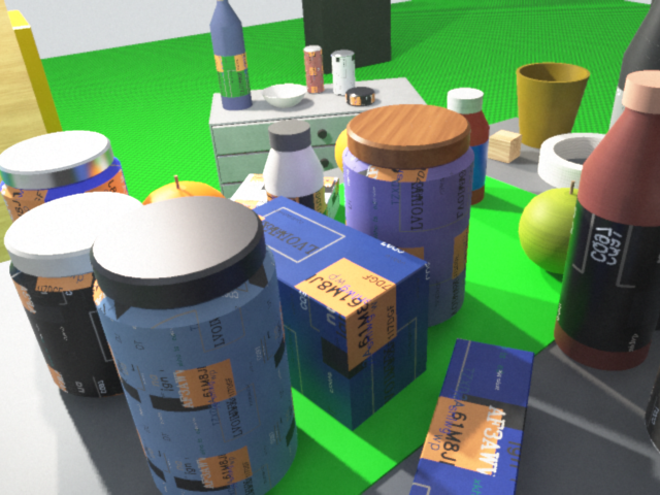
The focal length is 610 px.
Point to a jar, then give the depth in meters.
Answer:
[415,191], 0.346 meters

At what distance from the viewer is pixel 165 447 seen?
274 millimetres

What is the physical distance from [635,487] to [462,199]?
179 millimetres

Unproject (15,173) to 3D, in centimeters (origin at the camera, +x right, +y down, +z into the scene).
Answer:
(-21.2, -5.0, 41.8)

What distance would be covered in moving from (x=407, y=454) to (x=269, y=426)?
0.083 m

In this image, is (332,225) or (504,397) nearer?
(504,397)

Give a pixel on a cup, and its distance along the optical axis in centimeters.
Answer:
(549, 100), 62.0 centimeters

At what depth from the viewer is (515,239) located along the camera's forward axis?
1.633ft

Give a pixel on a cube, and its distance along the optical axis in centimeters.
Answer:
[504,146], 62.3 centimeters

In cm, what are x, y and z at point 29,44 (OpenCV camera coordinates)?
(-87.3, -58.9, 179.4)

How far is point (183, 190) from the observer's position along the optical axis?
1.476ft

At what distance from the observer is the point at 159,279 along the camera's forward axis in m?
0.228

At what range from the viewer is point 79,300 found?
32.9cm

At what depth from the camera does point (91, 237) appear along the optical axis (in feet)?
1.085

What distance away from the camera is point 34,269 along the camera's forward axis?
323 mm

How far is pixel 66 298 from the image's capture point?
0.327m

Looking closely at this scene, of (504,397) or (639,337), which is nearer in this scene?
(504,397)

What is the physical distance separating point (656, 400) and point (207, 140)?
2.654 metres

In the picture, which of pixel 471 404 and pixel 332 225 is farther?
pixel 332 225

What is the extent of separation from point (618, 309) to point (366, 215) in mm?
155
